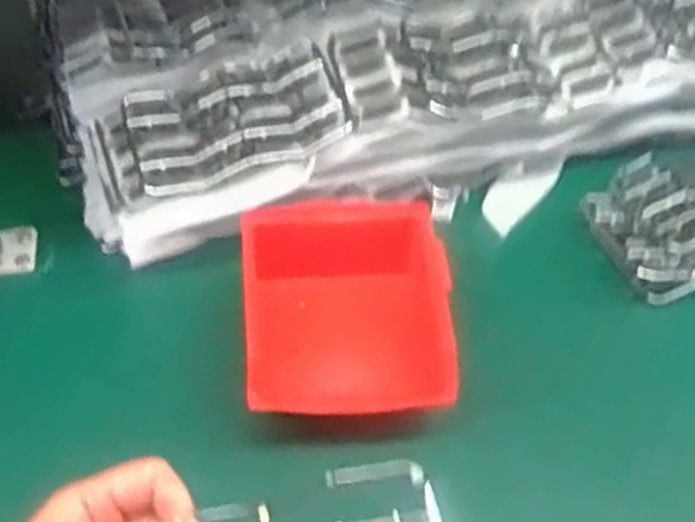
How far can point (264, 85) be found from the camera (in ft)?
1.980

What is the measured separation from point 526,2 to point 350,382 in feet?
1.167

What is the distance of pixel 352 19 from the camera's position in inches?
24.48

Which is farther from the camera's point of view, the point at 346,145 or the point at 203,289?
the point at 203,289

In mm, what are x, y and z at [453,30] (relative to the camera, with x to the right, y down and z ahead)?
(81, -179, 640)

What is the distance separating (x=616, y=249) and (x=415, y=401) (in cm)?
21.1

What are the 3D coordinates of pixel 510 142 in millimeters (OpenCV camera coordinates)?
(121, -88, 618)

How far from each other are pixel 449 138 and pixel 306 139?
0.339 feet

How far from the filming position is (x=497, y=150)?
2.037ft

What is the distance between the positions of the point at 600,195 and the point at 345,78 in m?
0.212

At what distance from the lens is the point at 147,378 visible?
2.137 feet

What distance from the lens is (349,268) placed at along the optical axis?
539mm

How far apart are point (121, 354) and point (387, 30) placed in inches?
13.03

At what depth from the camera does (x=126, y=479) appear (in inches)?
14.40

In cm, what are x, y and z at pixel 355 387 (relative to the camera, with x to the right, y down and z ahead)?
(0.4, 7.7, 48.8)

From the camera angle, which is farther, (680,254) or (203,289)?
(203,289)

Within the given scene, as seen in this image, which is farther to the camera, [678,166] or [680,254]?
[678,166]

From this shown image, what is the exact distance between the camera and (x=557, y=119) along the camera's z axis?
2.035 feet

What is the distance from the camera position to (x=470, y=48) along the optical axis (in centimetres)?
62.1

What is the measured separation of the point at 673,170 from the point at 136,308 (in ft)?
1.425

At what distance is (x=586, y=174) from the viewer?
643mm
